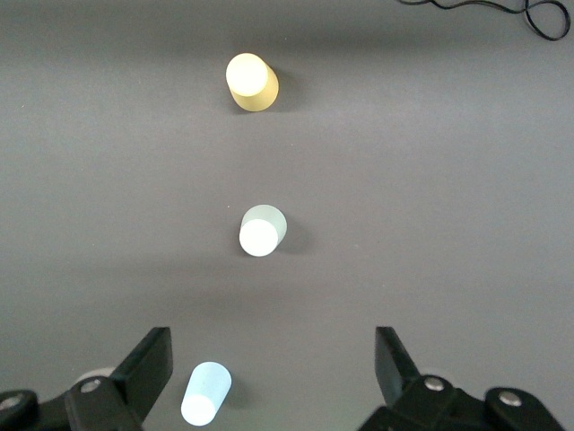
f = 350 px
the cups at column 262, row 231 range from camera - 49.4 centimetres
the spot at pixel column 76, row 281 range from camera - 62.2 centimetres
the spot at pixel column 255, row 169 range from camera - 57.7 centimetres
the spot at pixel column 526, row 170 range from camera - 56.2 centimetres
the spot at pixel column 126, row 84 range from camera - 56.1 centimetres
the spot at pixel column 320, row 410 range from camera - 65.1 centimetres
